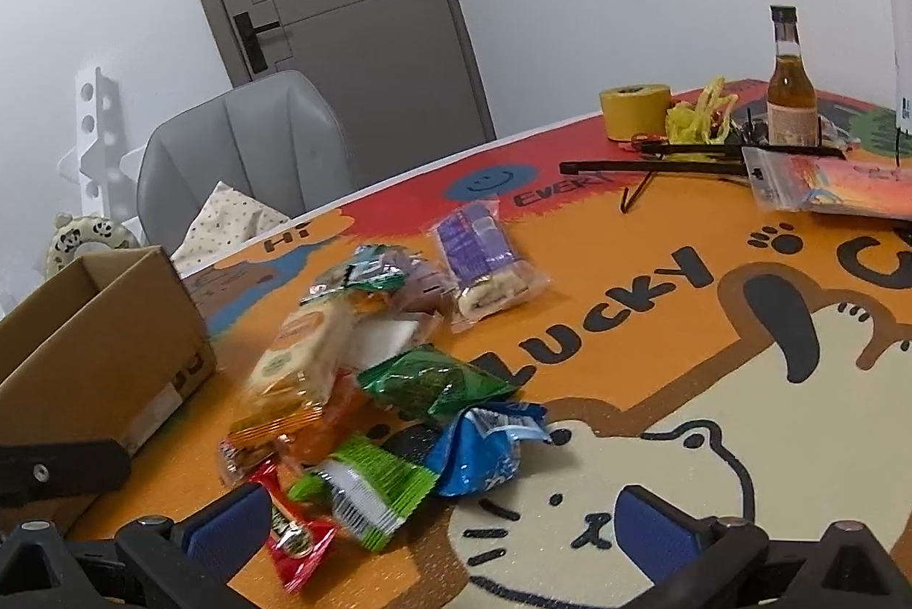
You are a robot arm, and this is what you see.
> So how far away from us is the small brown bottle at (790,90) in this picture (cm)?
37.1 centimetres, roughly.
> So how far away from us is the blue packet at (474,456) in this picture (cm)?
21.3 centimetres, roughly.
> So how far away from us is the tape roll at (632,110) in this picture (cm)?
49.8 centimetres, roughly.
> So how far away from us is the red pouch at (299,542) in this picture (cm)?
21.0 centimetres, roughly.
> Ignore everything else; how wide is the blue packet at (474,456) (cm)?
Roughly 3.3 centimetres.
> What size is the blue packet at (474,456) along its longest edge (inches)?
Approximately 2.1 inches.
